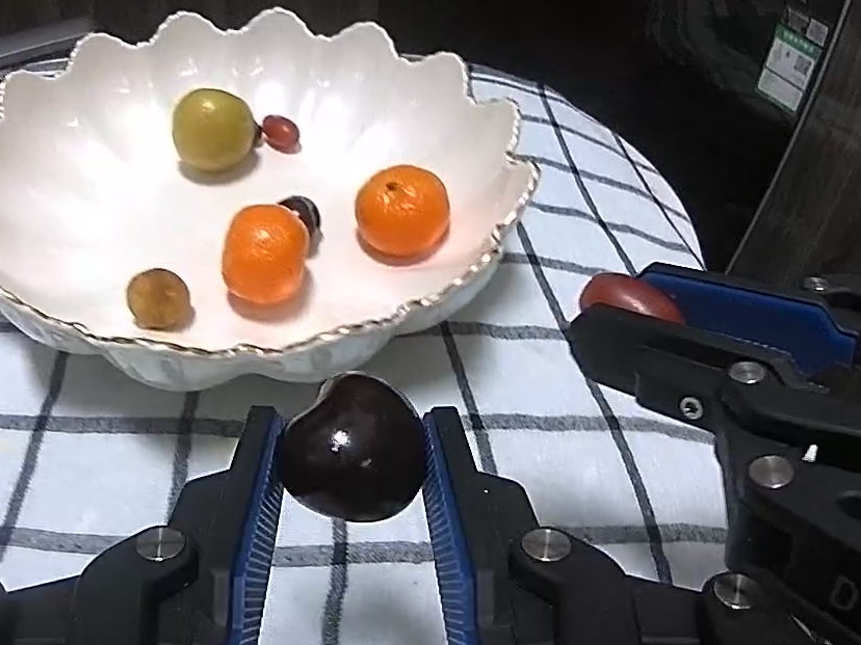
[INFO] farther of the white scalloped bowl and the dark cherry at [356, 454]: The white scalloped bowl.
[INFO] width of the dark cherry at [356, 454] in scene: 2.6 centimetres.
